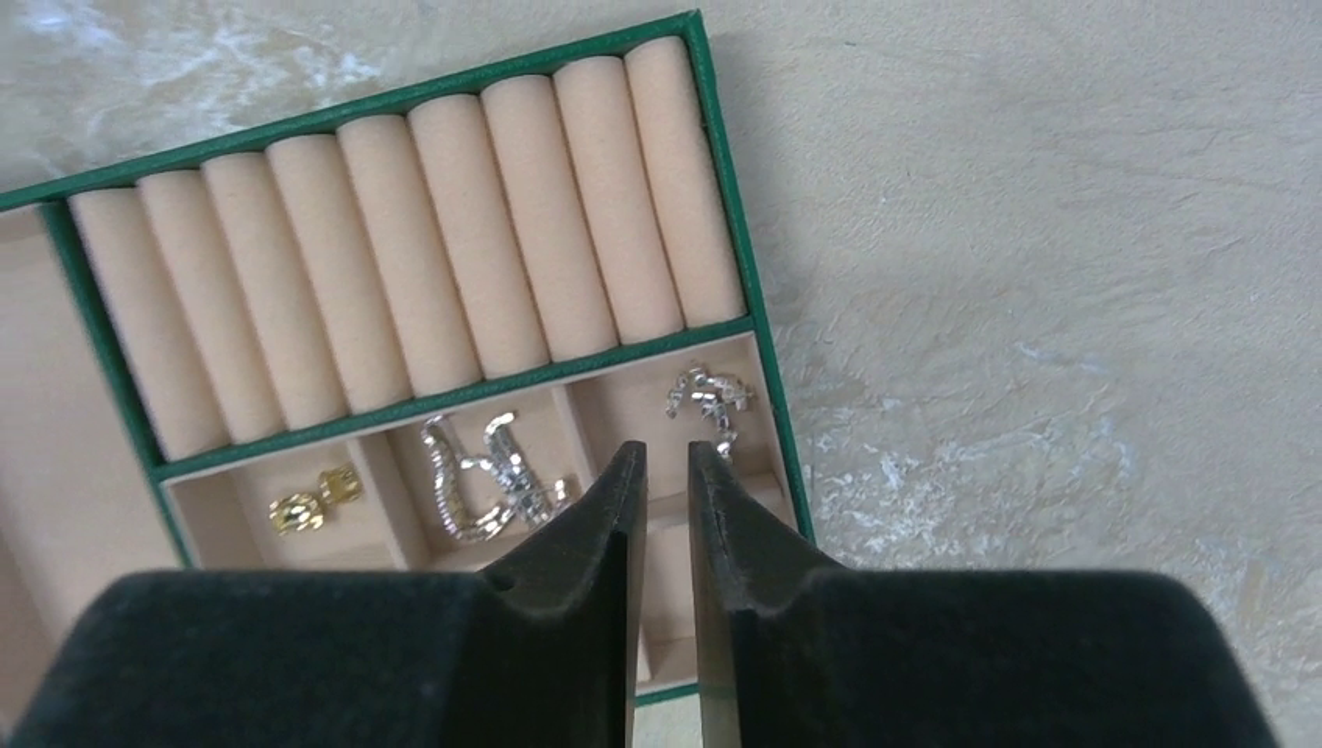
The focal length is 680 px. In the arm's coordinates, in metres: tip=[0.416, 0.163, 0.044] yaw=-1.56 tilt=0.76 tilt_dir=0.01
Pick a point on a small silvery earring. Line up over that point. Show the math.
Small silvery earring: pixel (713, 390)
Spot straight below the gripper: (666, 431)
Error right in the picture ≈ 0.012 m
Error up in the picture ≈ 0.011 m
Picture right, in the arm's axes = (cos(yaw), sin(yaw)) = (cos(-1.56), sin(-1.56)) = (0.011, -1.000)
Picture up, in the arm's axes = (-sin(yaw), cos(yaw)) = (1.000, 0.011)
Move = error right * picture right + error up * picture up = 0.012 * (0.011, -1.000) + 0.011 * (1.000, 0.011) = (0.011, -0.012) m
Goal = tip + move = (0.416, 0.163) + (0.011, -0.012) = (0.427, 0.151) m
Length of the move = sqrt(0.011^2 + (-0.012)^2) = 0.016 m
Lined up already (within 0.02 m)? 0.016 < 0.02, so yes
